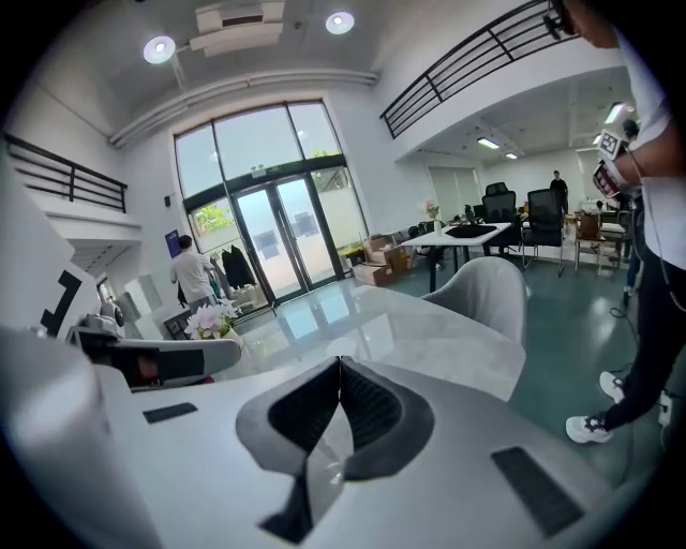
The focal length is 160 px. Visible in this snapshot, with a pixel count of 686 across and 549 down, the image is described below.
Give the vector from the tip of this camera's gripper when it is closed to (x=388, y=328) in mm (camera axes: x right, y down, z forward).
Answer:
(121, 69, 272)

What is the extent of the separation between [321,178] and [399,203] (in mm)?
1834

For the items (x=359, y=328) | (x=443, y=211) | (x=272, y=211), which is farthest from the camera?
(x=443, y=211)

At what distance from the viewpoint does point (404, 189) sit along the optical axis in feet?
11.282

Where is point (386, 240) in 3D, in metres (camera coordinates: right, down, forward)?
(0.868, -0.741, 3.053)

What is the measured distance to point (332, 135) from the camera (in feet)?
9.825

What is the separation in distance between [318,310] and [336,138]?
4086 millimetres

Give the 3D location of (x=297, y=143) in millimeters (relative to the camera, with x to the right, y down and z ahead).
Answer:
(-931, -2843, 2748)

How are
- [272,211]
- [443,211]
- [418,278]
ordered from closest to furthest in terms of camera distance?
[418,278], [272,211], [443,211]

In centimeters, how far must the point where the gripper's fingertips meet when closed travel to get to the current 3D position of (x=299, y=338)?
40.0

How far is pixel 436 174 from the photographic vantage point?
12.346ft

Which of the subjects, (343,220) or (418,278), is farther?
(343,220)

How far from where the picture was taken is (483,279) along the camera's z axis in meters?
0.429

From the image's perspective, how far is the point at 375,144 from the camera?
10.020 ft

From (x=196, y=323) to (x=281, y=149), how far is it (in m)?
3.692

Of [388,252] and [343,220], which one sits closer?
[388,252]

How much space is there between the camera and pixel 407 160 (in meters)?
3.381

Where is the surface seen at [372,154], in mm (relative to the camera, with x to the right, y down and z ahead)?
(683, -2771, 3076)

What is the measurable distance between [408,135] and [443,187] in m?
2.050

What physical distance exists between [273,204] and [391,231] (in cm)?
252.2

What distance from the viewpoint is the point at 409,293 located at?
2.043 meters

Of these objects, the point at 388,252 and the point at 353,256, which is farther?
the point at 353,256

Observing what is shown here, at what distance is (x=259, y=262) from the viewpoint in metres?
2.890

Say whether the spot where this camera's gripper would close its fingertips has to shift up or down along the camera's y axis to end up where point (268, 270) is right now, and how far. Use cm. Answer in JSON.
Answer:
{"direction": "up", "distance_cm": 20.7}

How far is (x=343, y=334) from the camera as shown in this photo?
16.52 inches

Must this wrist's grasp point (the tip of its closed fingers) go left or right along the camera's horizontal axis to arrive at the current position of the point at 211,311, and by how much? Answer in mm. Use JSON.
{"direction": "left", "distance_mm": 396}

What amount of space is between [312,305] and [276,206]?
6.563 ft
